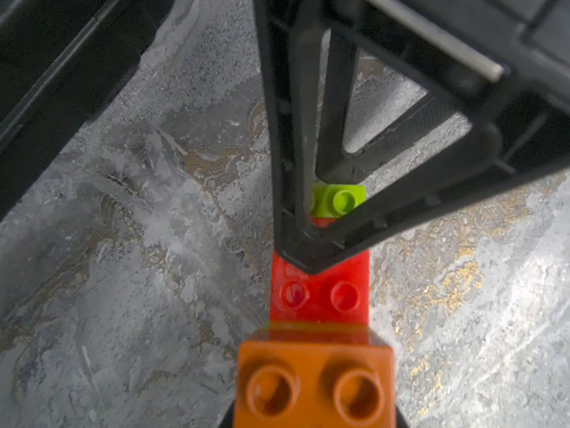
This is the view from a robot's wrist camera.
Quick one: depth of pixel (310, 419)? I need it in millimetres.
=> 63 millimetres
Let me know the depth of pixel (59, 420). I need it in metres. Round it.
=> 0.16 metres
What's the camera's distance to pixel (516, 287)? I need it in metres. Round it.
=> 0.14 metres
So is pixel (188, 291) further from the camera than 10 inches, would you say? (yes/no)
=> no
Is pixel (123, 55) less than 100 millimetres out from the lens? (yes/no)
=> no
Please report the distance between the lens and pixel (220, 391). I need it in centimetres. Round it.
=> 15 centimetres
